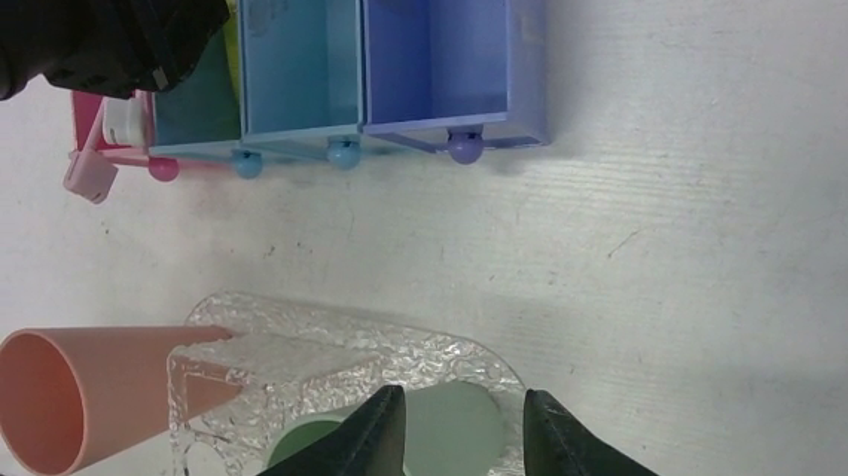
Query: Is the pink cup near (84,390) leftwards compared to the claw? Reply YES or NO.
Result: YES
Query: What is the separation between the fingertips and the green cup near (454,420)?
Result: Right now, the green cup near (454,420) is 6.0 in from the gripper tips.
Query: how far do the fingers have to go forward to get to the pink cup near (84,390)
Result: The axial distance from the jaws to the pink cup near (84,390) is 3.7 in.
